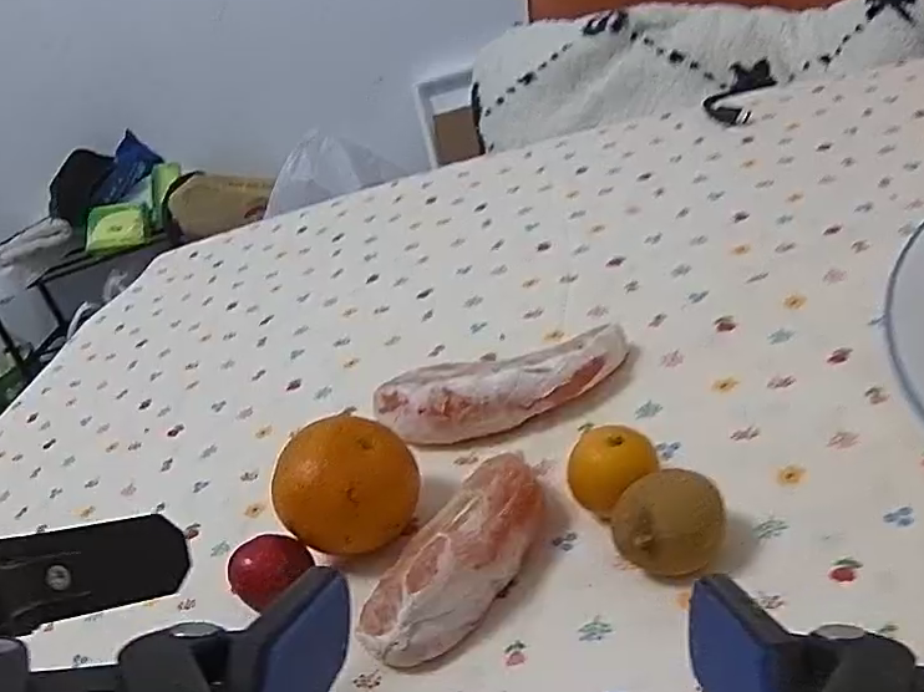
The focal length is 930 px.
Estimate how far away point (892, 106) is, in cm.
42.6
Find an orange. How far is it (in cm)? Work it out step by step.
Location: (348, 478)
Edges: (296, 535), (395, 436)
Size in the image = √((395 − 296)² + (535 − 436)²) = 140 px
Physical size ≈ 4.0 cm
Depth = focal length × physical size / size in the image = 930 × 4.0 / 140 = 26.6 cm
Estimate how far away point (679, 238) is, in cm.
37.6
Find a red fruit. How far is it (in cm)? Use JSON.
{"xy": [264, 563], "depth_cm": 24.8}
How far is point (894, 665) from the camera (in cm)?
8.5
